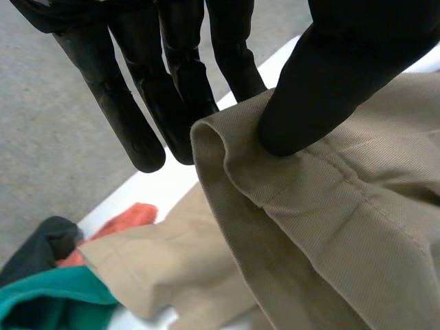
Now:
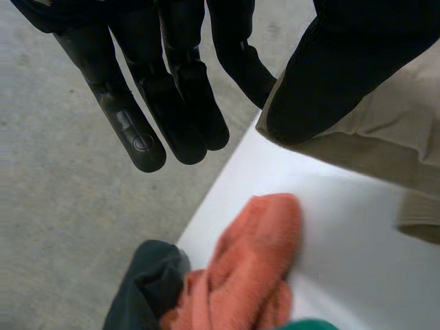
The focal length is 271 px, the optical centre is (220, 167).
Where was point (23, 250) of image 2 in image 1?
out of view
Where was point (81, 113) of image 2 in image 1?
[29, 108]
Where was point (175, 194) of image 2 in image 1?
[87, 187]
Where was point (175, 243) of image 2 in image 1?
[76, 222]
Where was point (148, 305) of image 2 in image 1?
[52, 250]
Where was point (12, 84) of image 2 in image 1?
out of view
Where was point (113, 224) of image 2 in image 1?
[29, 197]
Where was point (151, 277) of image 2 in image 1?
[56, 237]
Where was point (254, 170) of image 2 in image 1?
[147, 185]
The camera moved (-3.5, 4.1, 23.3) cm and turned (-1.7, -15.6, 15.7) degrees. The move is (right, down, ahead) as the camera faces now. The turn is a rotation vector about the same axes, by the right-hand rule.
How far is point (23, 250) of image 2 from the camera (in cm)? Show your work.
Same point in image 1: out of view, so can't triangulate
Depth ≈ 48.2 cm
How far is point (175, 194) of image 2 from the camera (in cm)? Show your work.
Same point in image 1: (87, 187)
Lens distortion: small
Without the rotation = (87, 187) rotated by (1.7, 15.6, -15.7) degrees = (177, 200)
Shift in y = 200 − 194 = 6 px, too small to triangulate
Depth ≈ 55.2 cm
